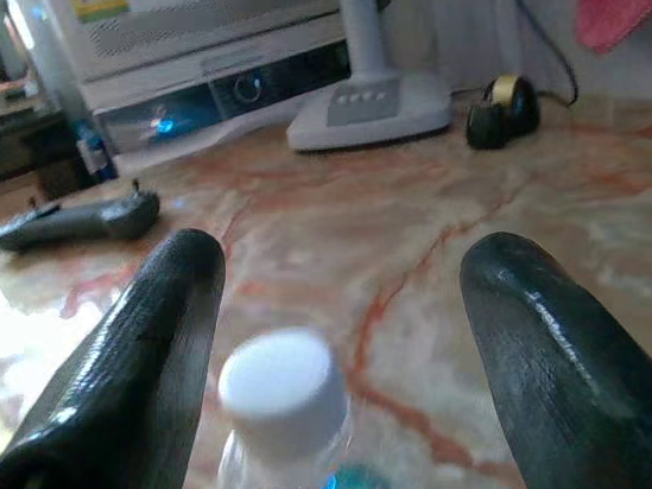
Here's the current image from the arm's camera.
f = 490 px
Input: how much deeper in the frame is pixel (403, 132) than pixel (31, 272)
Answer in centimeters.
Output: 10.1
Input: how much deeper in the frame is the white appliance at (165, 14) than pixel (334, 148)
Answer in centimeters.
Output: 15.6
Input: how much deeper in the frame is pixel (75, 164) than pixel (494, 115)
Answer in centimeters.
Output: 40.4
